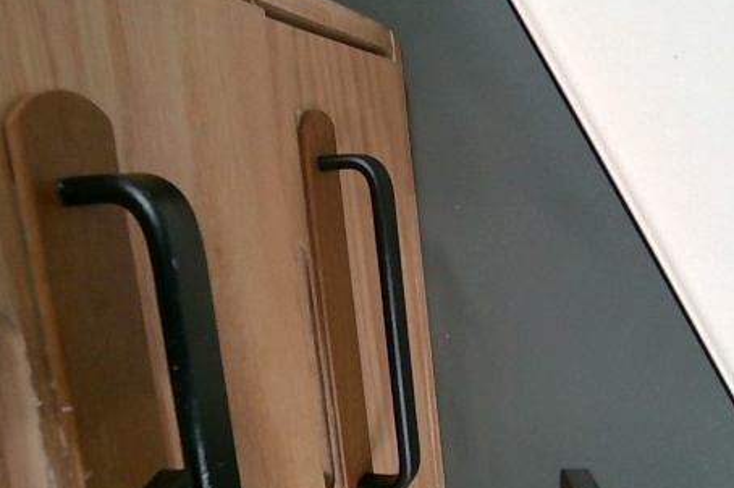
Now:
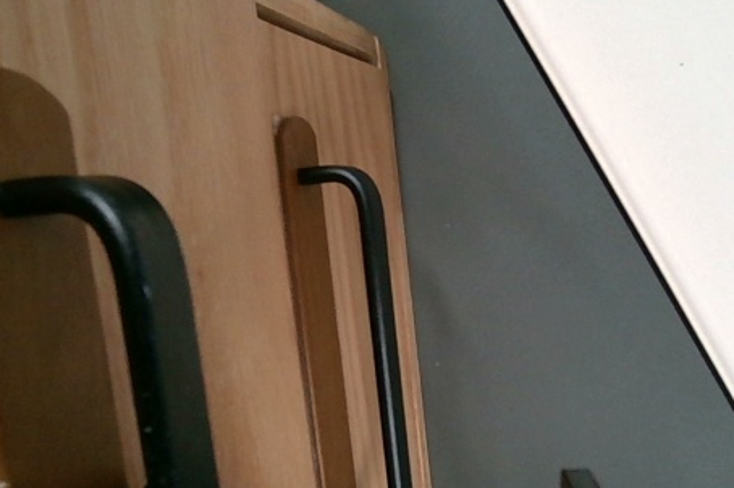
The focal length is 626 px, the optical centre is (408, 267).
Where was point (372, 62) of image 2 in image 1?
[387, 55]
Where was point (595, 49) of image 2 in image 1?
[595, 42]
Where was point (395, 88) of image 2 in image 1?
[409, 78]
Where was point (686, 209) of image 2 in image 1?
[677, 192]
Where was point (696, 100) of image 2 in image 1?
[688, 91]
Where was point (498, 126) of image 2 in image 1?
[504, 114]
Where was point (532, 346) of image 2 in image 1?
[534, 319]
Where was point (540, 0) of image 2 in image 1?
out of view
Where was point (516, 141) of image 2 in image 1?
[521, 128]
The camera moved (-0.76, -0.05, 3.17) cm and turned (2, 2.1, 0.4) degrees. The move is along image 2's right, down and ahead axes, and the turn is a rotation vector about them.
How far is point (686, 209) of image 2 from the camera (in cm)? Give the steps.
Same point in image 1: (677, 192)
Lens distortion: small
With the camera's turn undone = (677, 192) rotated by (-2, -2.1, -0.4) degrees = (649, 213)
Shift in x = 649 − 686 = -37 px
Pixels from centre = 649 − 408 = 241 px
Depth = (focal length × move right − pixels from centre × move ahead) / shift = (626 × (-0.76) − 241 × 3.17) / (-37) = (-475.76 − 763.97) / (-37) = -1239.73 / (-37) = 33.5 cm
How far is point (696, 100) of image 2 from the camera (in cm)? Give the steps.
Same point in image 1: (688, 91)
Lens distortion: small
With the camera's turn undone = (688, 91) rotated by (-2, -2.1, -0.4) degrees = (657, 115)
Shift in x = 657 − 696 = -39 px
Pixels from centre = 657 − 408 = 249 px
Depth = (focal length × move right − pixels from centre × move ahead) / shift = (626 × (-0.76) − 249 × 3.17) / (-39) = (-475.76 − 789.33) / (-39) = -1265.09 / (-39) = 32.4 cm
